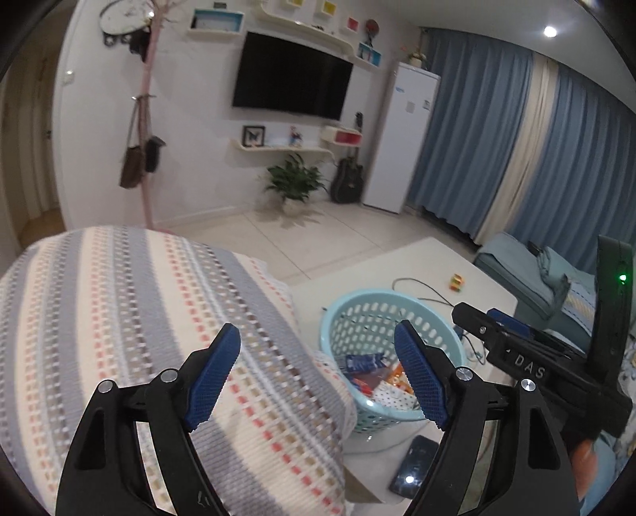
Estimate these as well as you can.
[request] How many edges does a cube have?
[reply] A cube has twelve edges.
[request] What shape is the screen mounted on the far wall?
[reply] It is a rectangle.
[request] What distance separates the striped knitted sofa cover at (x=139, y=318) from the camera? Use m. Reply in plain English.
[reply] Depth: 0.21 meters.
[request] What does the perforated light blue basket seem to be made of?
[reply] Moulded plastic
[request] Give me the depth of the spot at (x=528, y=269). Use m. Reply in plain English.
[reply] I'd say 1.26 meters.
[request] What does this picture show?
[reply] A black gripper with blue pads is held in a living room, near a light blue basket and a striped woven cover, with a wall-mounted TV, a plant, a guitar and curtains in the background.
